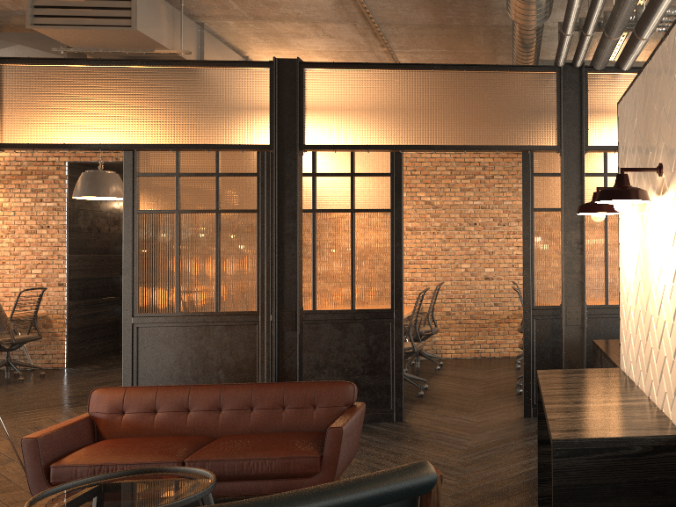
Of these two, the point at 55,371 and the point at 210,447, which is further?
the point at 55,371

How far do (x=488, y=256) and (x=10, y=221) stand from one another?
605cm

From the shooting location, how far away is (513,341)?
971cm

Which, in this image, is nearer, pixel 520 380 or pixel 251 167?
pixel 251 167

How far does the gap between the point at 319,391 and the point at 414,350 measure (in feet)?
9.10

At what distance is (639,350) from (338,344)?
12.6 ft

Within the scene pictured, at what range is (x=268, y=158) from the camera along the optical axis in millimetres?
6534

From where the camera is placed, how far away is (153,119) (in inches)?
222

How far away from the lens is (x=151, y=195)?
6.77 m

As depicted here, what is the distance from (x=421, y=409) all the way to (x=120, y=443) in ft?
9.37

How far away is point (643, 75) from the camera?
262 cm

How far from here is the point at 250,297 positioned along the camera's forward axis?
659 cm

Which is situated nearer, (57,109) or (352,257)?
(57,109)

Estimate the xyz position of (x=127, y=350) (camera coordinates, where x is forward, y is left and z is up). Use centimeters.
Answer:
(677, 158, -77)

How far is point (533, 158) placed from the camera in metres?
6.05

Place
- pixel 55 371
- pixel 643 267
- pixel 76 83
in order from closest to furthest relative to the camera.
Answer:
1. pixel 643 267
2. pixel 76 83
3. pixel 55 371

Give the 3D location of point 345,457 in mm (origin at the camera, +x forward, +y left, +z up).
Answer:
(4287, -54, -1131)

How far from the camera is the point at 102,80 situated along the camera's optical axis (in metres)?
5.71

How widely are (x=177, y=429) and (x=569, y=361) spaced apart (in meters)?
2.46

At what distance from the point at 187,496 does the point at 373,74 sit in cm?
303

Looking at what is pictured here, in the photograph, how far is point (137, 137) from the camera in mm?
5653

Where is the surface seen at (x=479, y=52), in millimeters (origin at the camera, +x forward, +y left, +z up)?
(6124, -1141, 1700)

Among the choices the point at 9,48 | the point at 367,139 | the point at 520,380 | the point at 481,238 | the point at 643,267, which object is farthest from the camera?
the point at 481,238
